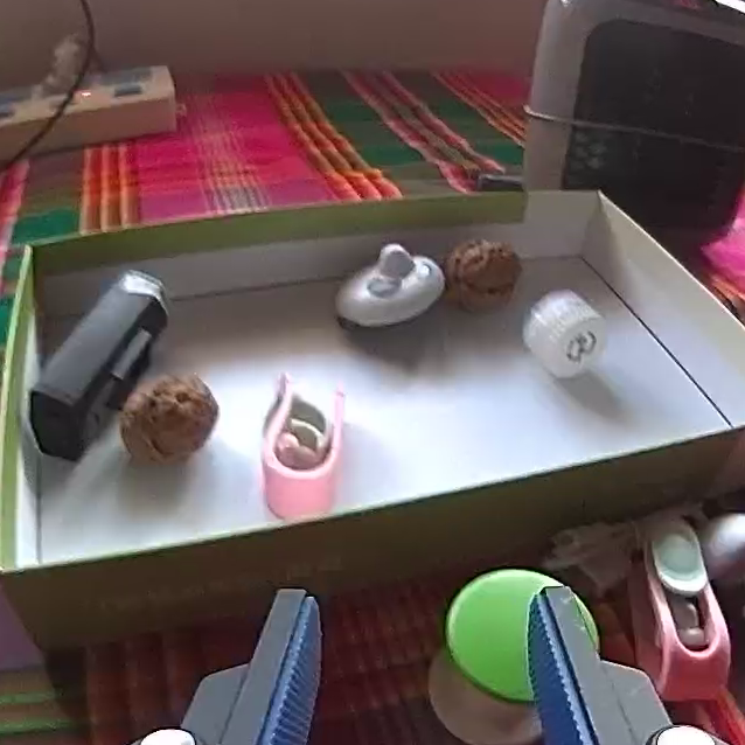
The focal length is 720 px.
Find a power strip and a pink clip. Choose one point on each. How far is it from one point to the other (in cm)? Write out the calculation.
Power strip: at (127, 102), depth ≈ 37.8 cm
Pink clip: at (303, 445), depth ≈ 20.7 cm
Gap in the image plane ≈ 24.6 cm
Depth gap = 37.8 - 20.7 = 17.1 cm
Straight-line distance = sqrt(gap in the image plane^2 + depth gap^2) = sqrt(24.6^2 + 17.1^2) = 30.0 cm
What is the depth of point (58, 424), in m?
0.191
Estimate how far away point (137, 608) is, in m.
0.156
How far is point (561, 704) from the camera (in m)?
0.090
